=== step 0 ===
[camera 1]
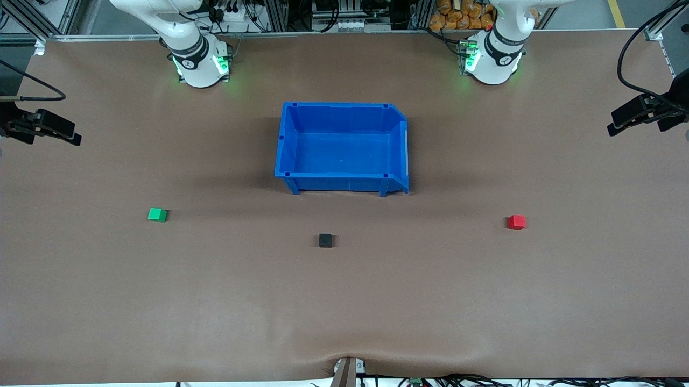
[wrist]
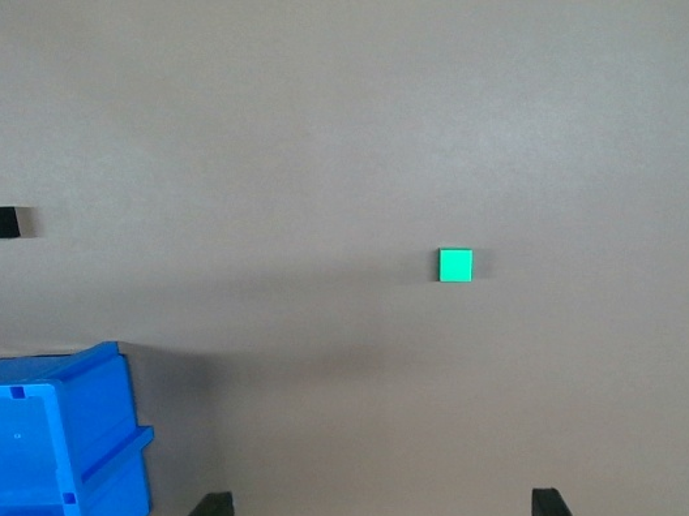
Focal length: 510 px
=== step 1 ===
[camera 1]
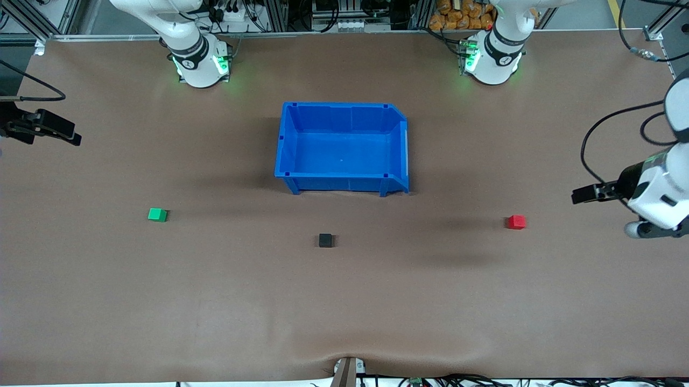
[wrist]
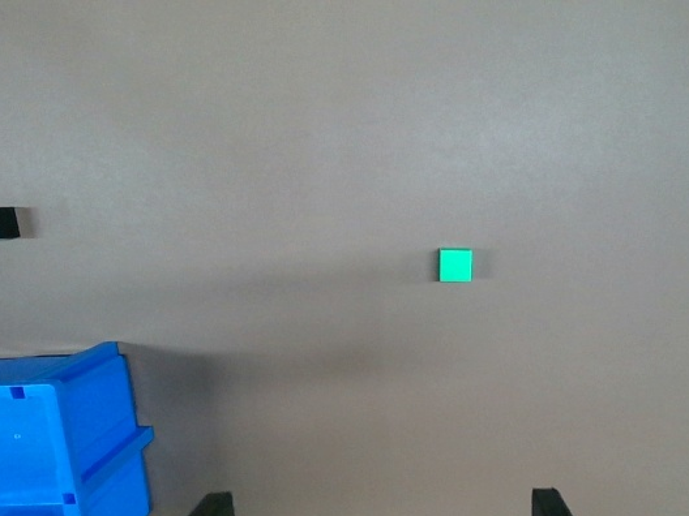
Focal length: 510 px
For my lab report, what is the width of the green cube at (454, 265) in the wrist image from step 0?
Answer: 0.037m
